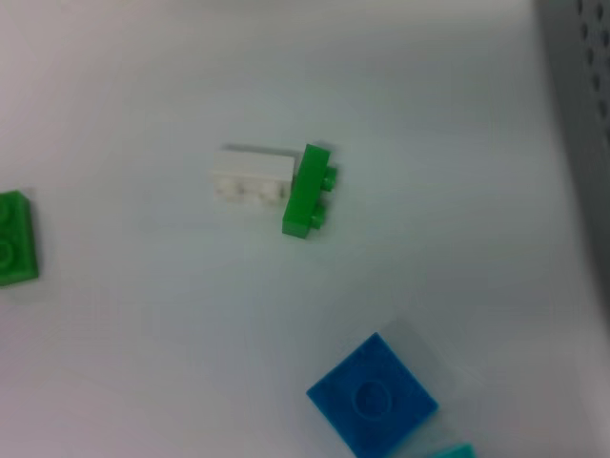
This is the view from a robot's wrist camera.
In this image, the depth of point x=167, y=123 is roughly 23.0 cm.
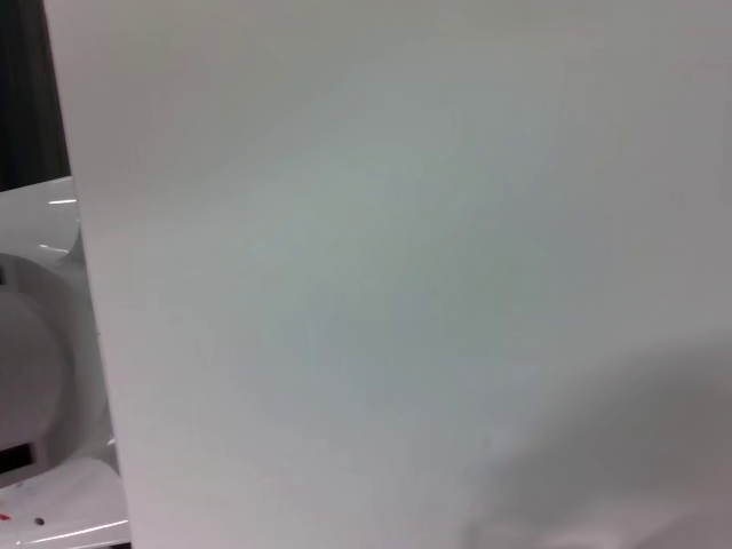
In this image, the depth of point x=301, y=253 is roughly 20.3 cm.
